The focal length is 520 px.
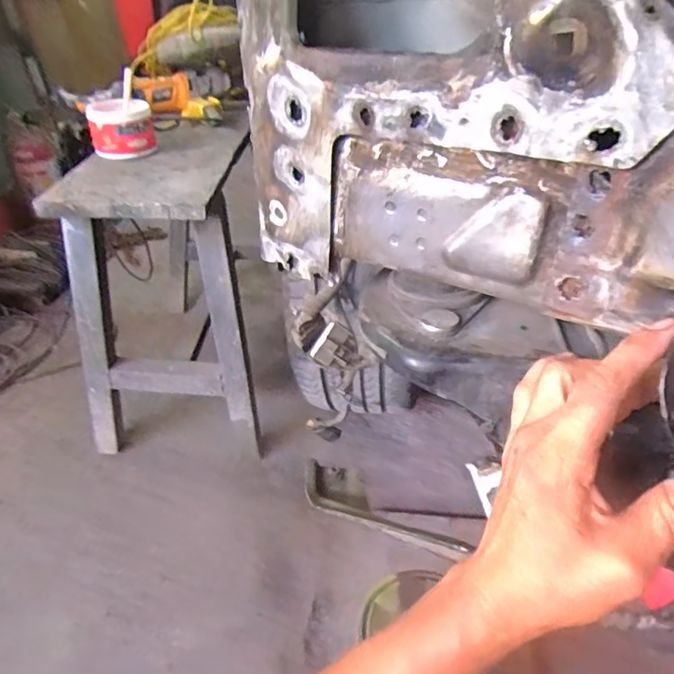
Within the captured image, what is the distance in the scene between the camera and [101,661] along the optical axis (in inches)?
32.44

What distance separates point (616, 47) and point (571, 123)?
1.37 inches

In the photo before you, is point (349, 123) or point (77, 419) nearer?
point (349, 123)

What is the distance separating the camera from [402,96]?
296 mm

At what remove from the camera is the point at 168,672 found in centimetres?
85.1

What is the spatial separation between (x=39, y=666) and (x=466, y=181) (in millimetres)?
965

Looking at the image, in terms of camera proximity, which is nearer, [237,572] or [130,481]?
[237,572]

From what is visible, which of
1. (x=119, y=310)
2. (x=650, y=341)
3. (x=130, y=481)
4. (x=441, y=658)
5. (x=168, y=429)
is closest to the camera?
(x=650, y=341)

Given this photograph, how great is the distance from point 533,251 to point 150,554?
0.949 meters

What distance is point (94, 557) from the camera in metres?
0.970

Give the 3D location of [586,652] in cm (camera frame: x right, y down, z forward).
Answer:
(35.9, 45.5, 75.8)

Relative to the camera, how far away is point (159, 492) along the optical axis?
110.7 centimetres

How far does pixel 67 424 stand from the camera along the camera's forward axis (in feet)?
3.984

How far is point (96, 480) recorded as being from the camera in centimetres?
110.8

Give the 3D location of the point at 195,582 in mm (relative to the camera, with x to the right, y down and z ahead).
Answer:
(-254, 440, 937)

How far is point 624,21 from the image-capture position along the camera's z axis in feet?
0.754

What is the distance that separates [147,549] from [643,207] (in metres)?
1.016

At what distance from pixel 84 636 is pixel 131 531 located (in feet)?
0.655

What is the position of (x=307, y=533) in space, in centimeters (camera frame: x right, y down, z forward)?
(-5.7, 37.5, 99.9)

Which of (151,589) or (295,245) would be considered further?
(151,589)

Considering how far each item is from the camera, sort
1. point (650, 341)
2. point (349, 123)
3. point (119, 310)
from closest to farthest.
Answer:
point (650, 341), point (349, 123), point (119, 310)

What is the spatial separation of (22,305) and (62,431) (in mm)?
630

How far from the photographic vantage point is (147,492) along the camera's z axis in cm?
110.2
